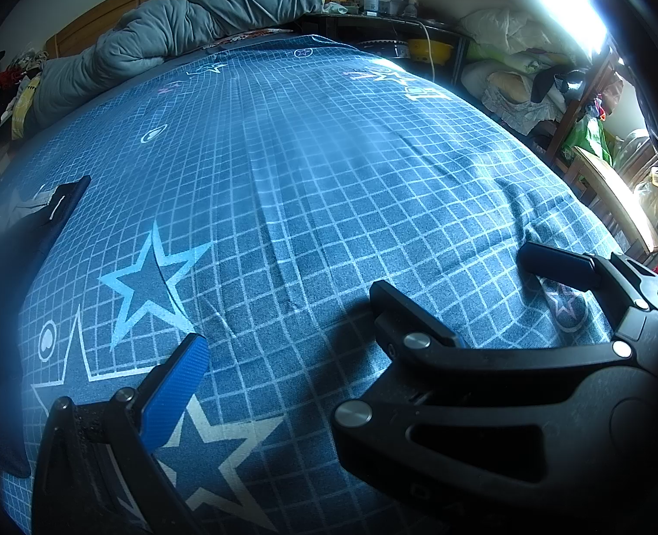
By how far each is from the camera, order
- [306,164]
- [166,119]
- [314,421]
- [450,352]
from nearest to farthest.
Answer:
[450,352], [314,421], [306,164], [166,119]

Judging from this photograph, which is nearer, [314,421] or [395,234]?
[314,421]

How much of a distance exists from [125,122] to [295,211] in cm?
37.5

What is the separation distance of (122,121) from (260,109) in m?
0.26

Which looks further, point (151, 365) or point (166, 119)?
point (166, 119)

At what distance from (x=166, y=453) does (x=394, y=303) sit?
0.13 m

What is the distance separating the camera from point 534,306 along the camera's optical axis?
0.441 ft

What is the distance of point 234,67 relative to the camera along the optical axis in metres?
0.42

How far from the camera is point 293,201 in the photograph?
168 millimetres

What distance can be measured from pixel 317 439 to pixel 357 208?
5.24 inches

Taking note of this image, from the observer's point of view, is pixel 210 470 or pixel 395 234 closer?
pixel 210 470

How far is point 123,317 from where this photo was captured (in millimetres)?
119

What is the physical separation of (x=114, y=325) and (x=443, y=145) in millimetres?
297

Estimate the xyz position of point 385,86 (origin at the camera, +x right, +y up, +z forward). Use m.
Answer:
(0.083, 0.257, 0.310)

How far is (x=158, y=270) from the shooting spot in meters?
0.14

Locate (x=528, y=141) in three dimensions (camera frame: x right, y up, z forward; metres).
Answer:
(1.665, 1.051, 1.563)

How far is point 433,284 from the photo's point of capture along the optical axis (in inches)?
5.41

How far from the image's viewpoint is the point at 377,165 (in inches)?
7.63

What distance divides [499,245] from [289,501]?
0.628 ft

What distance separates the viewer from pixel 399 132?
8.96 inches

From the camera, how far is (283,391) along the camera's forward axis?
0.11 metres

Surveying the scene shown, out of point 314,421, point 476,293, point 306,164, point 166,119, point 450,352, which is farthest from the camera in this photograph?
point 166,119

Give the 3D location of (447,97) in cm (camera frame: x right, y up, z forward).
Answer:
(17.3, 24.4, 30.0)
